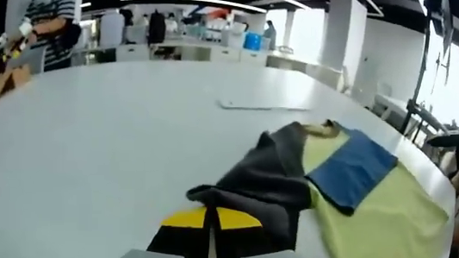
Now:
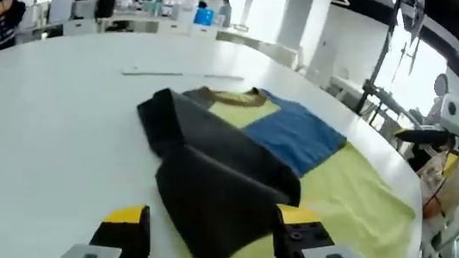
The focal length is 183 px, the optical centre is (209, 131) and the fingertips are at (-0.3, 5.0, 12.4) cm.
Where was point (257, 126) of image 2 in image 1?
[337, 154]
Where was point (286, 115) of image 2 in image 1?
[355, 142]
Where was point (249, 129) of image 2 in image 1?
[333, 156]
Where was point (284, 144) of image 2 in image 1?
[358, 166]
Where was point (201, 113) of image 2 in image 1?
[300, 146]
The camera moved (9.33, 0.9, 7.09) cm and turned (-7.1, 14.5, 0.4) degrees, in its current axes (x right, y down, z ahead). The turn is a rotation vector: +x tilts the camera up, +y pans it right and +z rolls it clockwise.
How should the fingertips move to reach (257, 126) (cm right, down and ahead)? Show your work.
In image 1: (337, 154)
Lens distortion: too large to triangulate
Depth ~ 25.2 cm
Right of the camera = (x - centre x) * depth / focal length = (257 - 209) * 25.2 / 183 = 6.6 cm
Down from the camera = (y - centre y) * depth / focal length = (126 - 131) * 25.2 / 183 = -0.7 cm
Offset = (right, down, depth) - fingertips = (6.6, -0.7, 25.2) - (-0.3, 5.0, 12.4) = (6.9, -5.7, 12.8) cm
Between the fingers? no
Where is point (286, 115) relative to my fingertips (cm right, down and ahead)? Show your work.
In image 1: (355, 142)
Lens distortion: too large to triangulate
Depth ~ 30.6 cm
Right of the camera ~ 13.6 cm
Down from the camera ~ -2.9 cm
Offset = (right, down, depth) - fingertips = (13.6, -2.9, 30.6) - (-0.3, 5.0, 12.4) = (13.9, -7.9, 18.2) cm
Between the fingers? no
